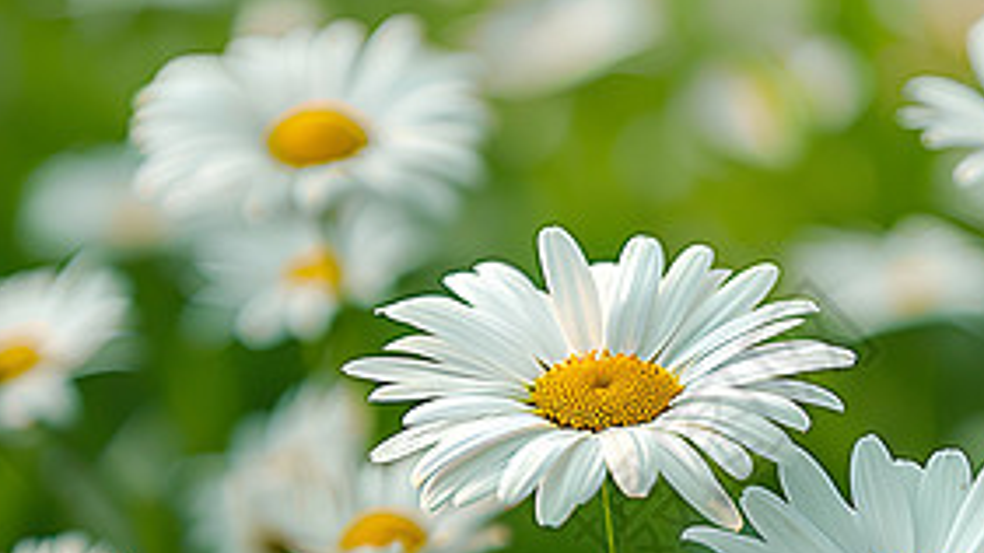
the flower head seen at (597, 379) camera depth ... 11.7 inches
the surface at (544, 379) distance from viewpoint ... 11.8 inches
farther object (the blurred white flower seen at (905, 274) | the yellow disc floret seen at (604, 390)) ... The blurred white flower
distance camera to the surface at (982, 537) ... 11.4 inches
